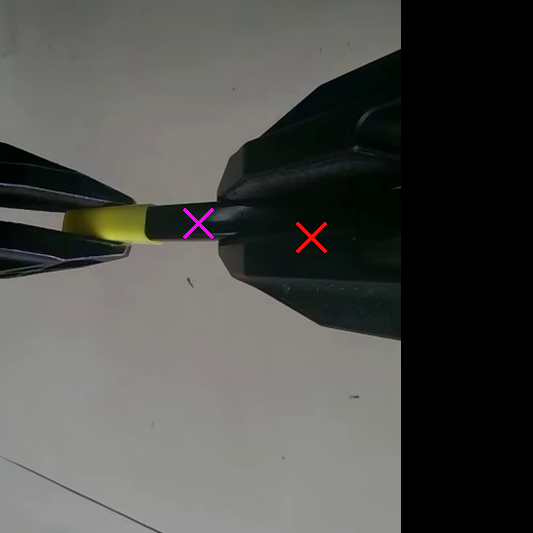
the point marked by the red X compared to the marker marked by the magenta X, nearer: the point marked by the red X
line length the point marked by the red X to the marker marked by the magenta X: 1.5 in
